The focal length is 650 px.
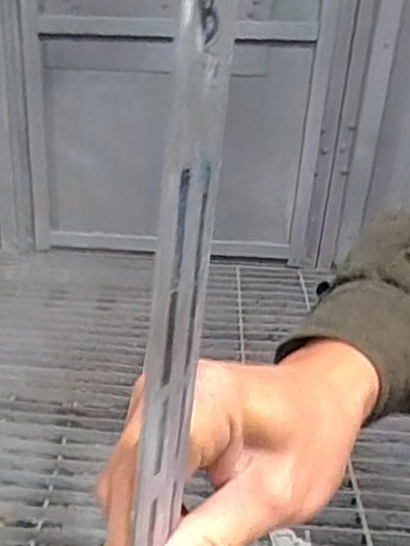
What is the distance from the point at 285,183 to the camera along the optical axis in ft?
5.732

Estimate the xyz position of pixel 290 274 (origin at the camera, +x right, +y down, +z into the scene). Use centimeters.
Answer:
(24.0, 0.5, 185.5)

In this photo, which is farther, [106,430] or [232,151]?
[232,151]

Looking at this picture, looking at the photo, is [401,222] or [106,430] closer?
[401,222]

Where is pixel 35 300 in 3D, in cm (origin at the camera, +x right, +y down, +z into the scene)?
(-42.6, 7.0, 159.2)

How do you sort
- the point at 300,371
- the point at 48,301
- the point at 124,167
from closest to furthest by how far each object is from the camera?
the point at 300,371 → the point at 48,301 → the point at 124,167

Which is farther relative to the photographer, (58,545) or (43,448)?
(43,448)

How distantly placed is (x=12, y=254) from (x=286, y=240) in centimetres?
77.5

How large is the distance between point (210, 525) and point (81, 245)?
64.83 inches

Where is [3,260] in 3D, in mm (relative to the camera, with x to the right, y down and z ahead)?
(-574, -37, 1804)

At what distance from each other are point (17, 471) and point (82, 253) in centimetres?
80.0

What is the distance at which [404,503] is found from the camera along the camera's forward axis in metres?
1.118

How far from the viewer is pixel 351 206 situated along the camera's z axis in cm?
182.6

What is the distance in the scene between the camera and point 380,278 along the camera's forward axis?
1.114ft

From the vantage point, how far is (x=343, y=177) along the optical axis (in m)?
1.750

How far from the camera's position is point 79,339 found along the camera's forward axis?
1.490 meters

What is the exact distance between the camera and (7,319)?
151.2 centimetres

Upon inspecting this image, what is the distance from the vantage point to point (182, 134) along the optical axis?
0.173m

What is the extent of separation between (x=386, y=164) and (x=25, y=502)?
123.9 centimetres

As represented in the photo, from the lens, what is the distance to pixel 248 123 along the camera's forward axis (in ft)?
5.433

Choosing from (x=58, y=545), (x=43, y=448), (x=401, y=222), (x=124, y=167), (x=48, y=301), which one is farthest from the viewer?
(x=124, y=167)

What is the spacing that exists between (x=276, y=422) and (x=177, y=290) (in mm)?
79

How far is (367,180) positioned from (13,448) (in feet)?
3.786
